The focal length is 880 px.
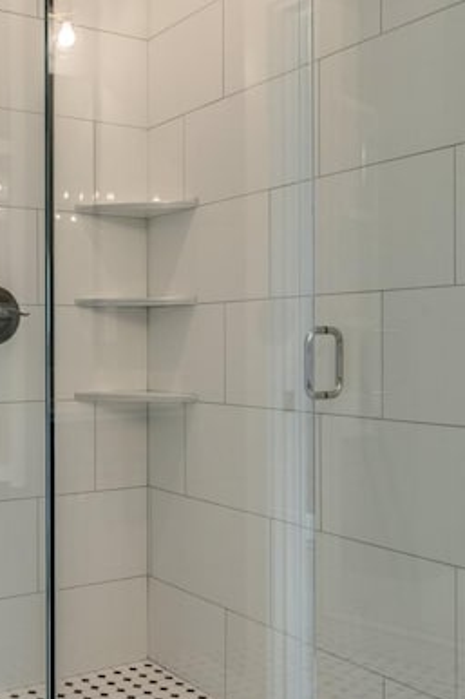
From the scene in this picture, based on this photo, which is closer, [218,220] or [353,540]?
[218,220]

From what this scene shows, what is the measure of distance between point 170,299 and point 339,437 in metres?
0.80

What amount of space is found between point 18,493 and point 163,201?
0.46 metres

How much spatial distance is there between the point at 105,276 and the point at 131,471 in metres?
0.27

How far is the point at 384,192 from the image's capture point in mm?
1850

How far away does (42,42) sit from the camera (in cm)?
92

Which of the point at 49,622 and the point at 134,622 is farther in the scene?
the point at 134,622

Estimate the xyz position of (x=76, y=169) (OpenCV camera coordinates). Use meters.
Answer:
(-0.19, -0.22, 1.04)

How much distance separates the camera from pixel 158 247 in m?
1.22

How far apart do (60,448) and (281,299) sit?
0.41m

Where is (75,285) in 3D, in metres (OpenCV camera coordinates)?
(-0.19, -0.08, 1.03)

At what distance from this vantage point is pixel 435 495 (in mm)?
1783

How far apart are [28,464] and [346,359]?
1.06m

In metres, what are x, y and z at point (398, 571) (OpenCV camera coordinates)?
(0.32, 0.45, 1.84)

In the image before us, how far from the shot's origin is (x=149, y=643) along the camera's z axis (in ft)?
4.21

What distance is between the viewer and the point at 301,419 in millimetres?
1235

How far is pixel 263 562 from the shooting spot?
125cm

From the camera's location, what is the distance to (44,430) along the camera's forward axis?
3.02 ft

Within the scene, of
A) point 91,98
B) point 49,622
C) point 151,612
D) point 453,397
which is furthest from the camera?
point 453,397

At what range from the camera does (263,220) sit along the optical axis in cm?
124

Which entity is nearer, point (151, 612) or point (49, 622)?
point (49, 622)

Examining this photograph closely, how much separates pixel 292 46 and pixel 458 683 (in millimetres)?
1213

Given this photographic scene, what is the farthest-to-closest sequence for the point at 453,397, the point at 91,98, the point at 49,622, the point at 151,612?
the point at 453,397 → the point at 151,612 → the point at 91,98 → the point at 49,622
